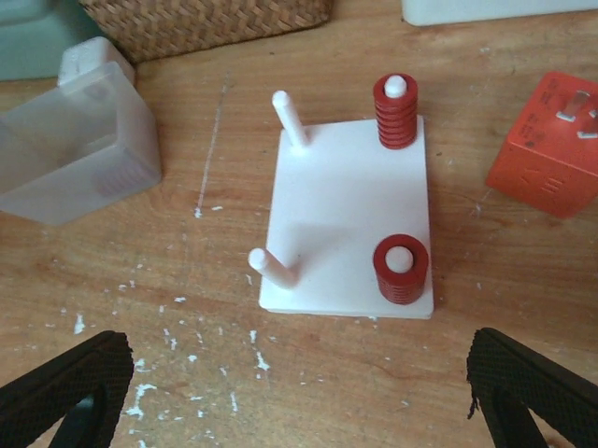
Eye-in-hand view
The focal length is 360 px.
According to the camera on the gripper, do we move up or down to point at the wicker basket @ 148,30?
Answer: up
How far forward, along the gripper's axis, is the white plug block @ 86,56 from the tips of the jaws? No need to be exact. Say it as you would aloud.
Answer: thirty-five centimetres
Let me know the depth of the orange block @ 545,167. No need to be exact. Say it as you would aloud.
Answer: twenty-one centimetres
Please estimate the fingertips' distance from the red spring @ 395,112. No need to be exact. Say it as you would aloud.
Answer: twenty centimetres
